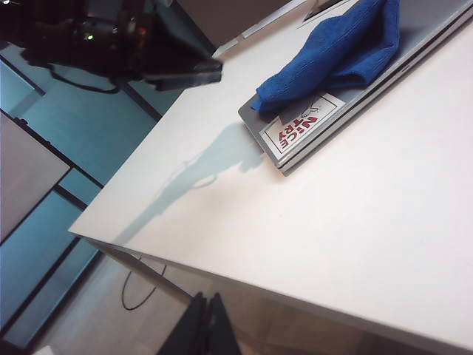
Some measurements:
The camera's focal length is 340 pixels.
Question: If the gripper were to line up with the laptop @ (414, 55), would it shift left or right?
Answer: right

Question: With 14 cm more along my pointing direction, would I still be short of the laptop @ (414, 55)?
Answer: yes

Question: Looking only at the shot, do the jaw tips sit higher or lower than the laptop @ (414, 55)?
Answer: lower

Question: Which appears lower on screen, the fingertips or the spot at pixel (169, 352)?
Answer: the spot at pixel (169, 352)

